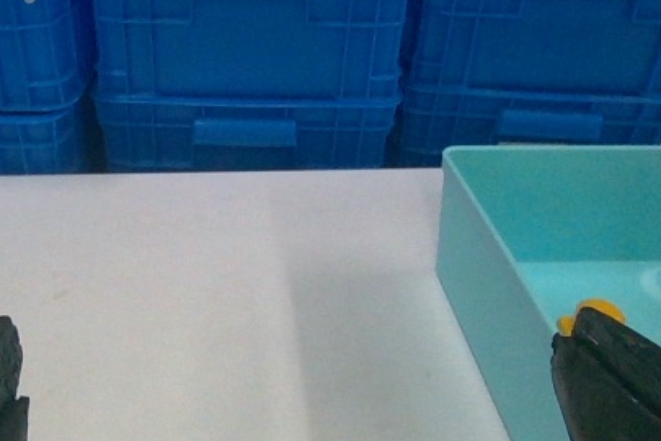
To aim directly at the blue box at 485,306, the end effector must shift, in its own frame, down.
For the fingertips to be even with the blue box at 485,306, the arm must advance 0.227 m.
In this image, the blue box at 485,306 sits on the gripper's right.
